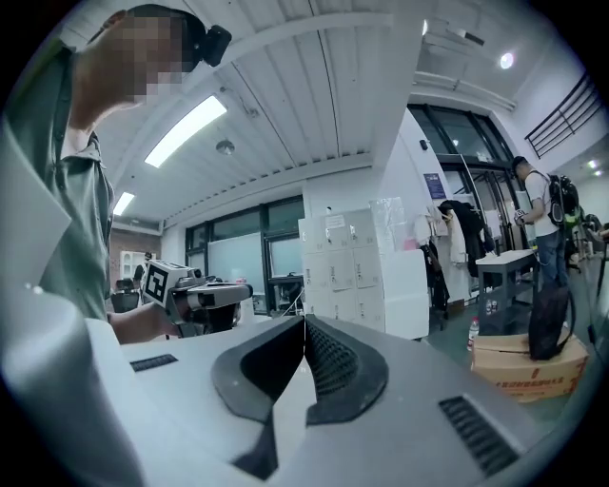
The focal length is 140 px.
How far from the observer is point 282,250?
8.426 ft

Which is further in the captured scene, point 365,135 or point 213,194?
point 213,194

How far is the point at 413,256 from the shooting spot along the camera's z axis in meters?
1.30

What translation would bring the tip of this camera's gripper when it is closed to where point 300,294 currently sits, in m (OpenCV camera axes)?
(-0.062, 0.765, 2.175)

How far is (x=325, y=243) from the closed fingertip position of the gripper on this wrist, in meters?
1.52

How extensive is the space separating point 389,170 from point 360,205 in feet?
2.55

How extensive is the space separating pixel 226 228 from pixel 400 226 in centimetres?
315.6

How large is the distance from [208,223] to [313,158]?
8.993ft

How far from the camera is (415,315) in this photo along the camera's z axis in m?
1.22

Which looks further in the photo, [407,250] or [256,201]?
[256,201]

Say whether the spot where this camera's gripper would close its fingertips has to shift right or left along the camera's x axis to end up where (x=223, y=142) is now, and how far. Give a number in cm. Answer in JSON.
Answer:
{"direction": "left", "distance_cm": 76.7}

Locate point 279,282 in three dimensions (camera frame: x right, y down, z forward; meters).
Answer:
(-0.441, 0.677, 2.458)

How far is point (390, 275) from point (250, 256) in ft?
7.65

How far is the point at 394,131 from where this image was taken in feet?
4.03

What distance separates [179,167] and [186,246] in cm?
228.5

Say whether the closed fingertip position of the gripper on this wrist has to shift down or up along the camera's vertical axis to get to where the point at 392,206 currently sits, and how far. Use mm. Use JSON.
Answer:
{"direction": "up", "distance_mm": 490}

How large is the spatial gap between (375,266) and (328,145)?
1722mm

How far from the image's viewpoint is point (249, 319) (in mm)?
2089

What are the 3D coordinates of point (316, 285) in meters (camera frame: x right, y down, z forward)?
(0.135, 0.468, 1.586)

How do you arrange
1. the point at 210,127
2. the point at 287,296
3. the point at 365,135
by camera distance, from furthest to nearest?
1. the point at 287,296
2. the point at 365,135
3. the point at 210,127

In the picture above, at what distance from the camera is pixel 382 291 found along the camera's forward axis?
1.40 m

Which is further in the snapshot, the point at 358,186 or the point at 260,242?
the point at 260,242

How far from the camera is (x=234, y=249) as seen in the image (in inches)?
109.36

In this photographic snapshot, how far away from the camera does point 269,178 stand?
7.621ft

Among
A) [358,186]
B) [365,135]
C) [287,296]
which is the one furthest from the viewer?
[287,296]

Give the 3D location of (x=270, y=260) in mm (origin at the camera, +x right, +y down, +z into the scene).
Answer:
(-619, 290, 2595)

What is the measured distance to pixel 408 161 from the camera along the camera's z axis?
5.965 feet
